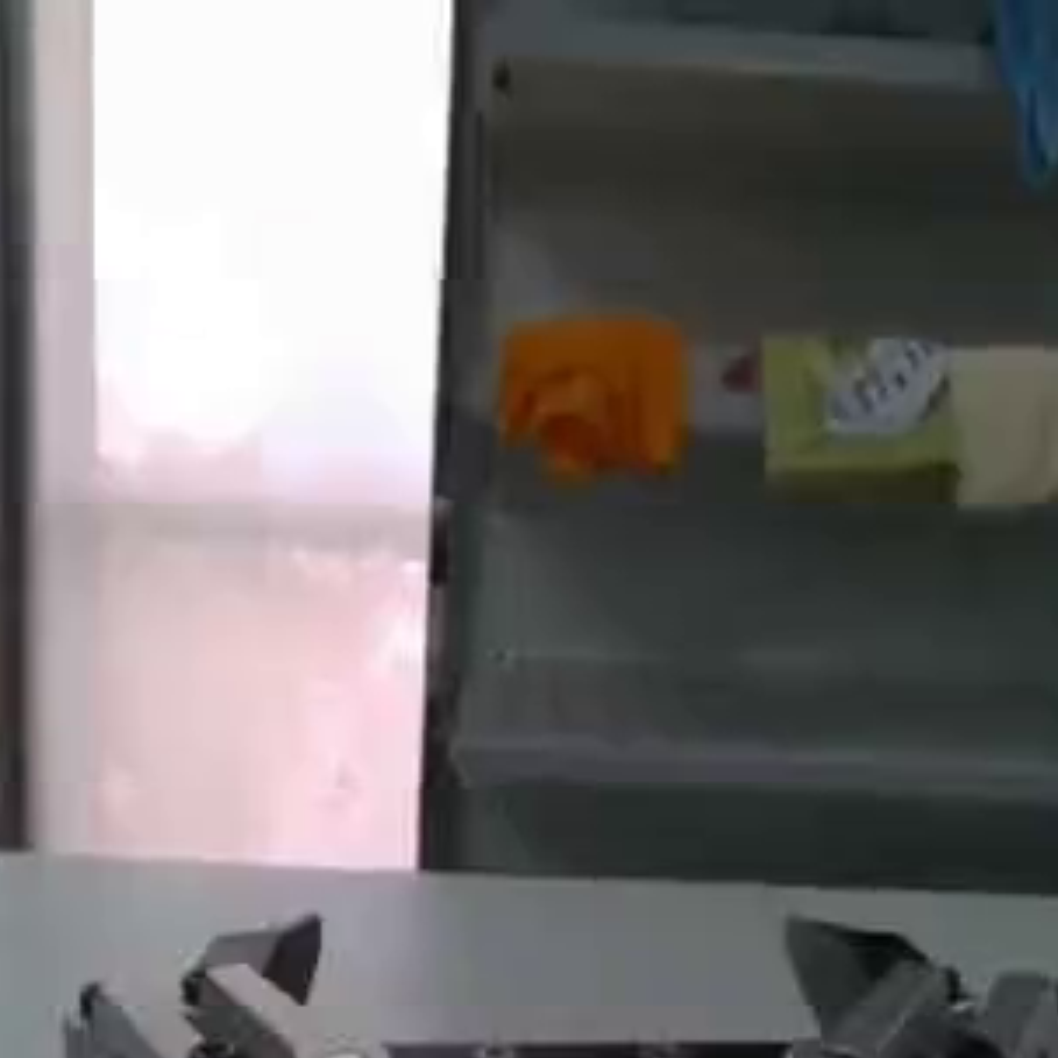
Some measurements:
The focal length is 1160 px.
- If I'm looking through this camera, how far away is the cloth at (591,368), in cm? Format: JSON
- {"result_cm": 112.1}
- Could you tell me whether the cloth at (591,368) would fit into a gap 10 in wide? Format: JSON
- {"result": true}
